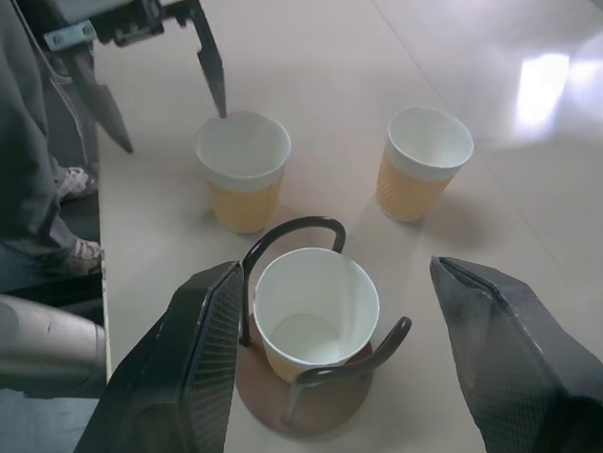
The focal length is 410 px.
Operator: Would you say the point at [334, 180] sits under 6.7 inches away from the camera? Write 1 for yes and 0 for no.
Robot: 0
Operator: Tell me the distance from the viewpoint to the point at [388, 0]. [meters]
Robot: Roughly 0.631 meters
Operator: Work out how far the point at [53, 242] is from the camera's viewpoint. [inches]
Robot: Roughly 38.8 inches
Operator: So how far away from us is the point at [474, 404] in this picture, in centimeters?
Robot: Roughly 8.1 centimeters
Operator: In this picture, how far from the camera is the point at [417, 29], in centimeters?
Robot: Roughly 59.0 centimeters
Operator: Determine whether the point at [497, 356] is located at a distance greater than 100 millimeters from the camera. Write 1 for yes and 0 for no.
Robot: 0
